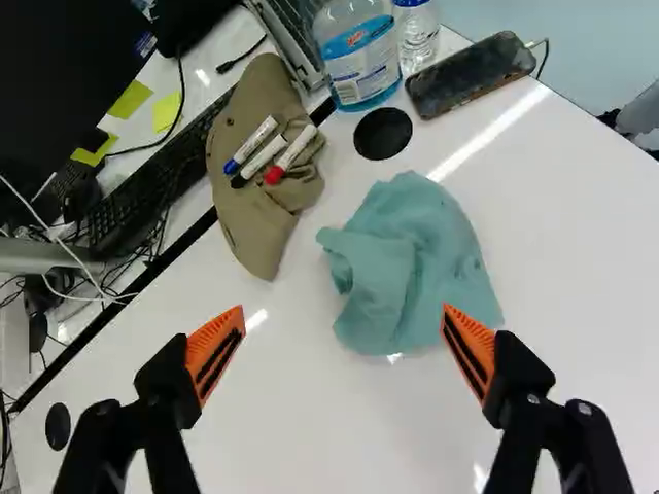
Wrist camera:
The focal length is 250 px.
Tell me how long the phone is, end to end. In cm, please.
roughly 16.5 cm
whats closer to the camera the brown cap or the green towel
the green towel
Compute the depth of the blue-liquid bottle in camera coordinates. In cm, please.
roughly 32.0 cm
